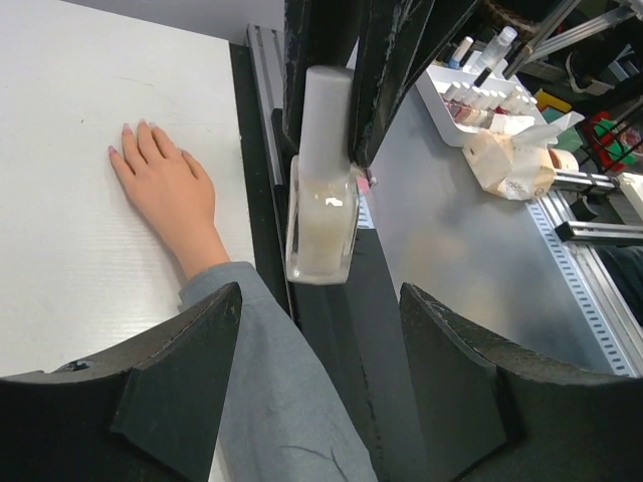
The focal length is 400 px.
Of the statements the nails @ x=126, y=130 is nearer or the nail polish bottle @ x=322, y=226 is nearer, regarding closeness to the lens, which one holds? The nail polish bottle is nearer.
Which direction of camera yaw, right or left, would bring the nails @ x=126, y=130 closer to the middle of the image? Left.
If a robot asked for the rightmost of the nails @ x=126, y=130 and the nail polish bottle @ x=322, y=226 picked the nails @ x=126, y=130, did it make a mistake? Yes.
